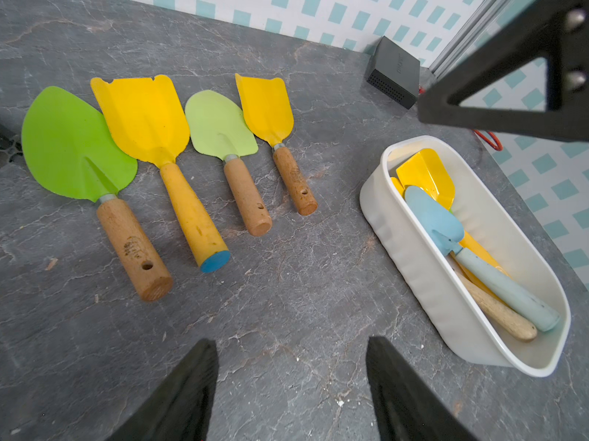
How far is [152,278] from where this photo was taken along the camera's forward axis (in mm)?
161

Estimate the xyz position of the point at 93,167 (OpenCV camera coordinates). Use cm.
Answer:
(-17.2, -4.3, 20.6)

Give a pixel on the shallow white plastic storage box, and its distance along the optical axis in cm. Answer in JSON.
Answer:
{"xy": [409, 252], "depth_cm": 26.4}

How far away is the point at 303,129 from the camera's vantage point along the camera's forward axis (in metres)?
0.340

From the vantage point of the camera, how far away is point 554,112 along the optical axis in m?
0.110

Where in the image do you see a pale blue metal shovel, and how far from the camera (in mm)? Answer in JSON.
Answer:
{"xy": [433, 221], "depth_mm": 330}

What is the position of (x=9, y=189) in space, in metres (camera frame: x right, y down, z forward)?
(-0.214, -0.022, 0.180)

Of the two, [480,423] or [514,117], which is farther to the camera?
[480,423]

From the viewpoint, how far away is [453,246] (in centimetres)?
31.7

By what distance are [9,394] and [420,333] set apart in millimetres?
326

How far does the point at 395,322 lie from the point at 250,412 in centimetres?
16.3

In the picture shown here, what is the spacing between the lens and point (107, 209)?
18.0 cm

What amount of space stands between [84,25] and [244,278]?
1.071 ft

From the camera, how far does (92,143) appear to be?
0.699 ft

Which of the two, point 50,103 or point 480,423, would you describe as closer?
point 50,103

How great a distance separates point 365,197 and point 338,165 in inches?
2.54

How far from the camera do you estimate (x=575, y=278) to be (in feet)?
1.497

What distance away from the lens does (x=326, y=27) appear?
1.584ft

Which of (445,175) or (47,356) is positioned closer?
(47,356)
